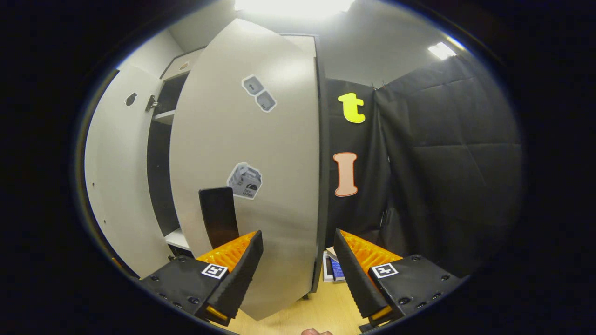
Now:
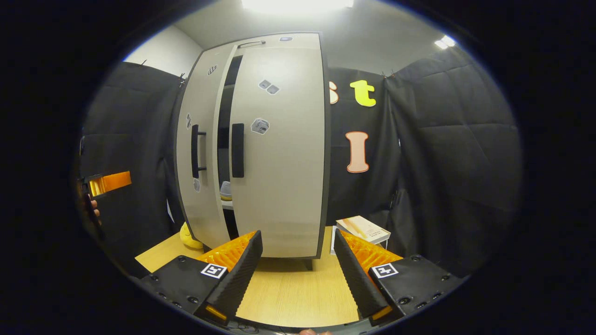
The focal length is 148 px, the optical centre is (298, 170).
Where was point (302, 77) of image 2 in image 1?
[293, 97]
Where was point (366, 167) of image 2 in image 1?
[354, 190]
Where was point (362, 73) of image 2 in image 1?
[350, 84]
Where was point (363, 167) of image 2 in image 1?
[352, 191]
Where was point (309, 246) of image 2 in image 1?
[303, 288]
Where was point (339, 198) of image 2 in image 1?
[327, 223]
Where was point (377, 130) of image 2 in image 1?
[366, 150]
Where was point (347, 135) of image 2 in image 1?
[335, 156]
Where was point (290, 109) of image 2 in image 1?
[277, 145]
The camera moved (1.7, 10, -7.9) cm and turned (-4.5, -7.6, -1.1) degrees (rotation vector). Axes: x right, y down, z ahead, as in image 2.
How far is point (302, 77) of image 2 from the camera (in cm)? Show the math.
Same point in image 1: (293, 97)
Lens distortion: too large to triangulate
Depth by eye ≈ 32.0 cm
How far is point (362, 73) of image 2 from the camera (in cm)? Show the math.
Same point in image 1: (350, 84)
Lens distortion: too large to triangulate
Depth by eye ≈ 88.9 cm
